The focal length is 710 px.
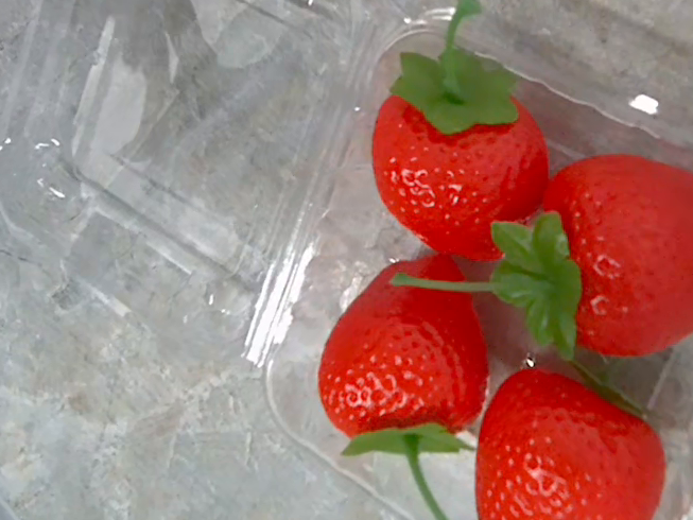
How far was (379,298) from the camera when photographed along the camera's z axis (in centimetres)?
16.8

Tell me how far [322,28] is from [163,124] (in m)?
0.060

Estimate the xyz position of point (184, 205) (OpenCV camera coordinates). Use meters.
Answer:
(-0.046, -0.017, 0.226)

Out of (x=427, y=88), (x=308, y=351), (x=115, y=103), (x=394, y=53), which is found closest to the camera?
(x=427, y=88)

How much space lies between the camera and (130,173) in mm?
235

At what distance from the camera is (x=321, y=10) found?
0.195 m

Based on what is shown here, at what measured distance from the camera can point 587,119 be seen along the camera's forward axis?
162 mm

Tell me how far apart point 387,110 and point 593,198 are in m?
0.050

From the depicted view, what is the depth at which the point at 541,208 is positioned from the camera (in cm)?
14.8

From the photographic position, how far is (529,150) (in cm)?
14.3

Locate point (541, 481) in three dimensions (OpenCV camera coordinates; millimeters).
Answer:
(39, 40, 140)

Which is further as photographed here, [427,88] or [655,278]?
[427,88]

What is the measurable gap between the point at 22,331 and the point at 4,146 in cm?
5.8

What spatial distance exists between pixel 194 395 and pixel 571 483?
0.129m

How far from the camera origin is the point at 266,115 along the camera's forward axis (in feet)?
0.680

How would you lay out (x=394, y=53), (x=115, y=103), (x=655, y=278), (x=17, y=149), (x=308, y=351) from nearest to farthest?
(x=655, y=278) < (x=394, y=53) < (x=308, y=351) < (x=115, y=103) < (x=17, y=149)

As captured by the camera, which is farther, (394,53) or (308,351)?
(308,351)

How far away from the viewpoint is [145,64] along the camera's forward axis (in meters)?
0.227

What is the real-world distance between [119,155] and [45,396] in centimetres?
8.2

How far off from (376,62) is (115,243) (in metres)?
0.104

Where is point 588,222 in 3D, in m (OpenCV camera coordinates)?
(0.046, -0.007, 0.131)

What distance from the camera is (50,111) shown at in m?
0.248
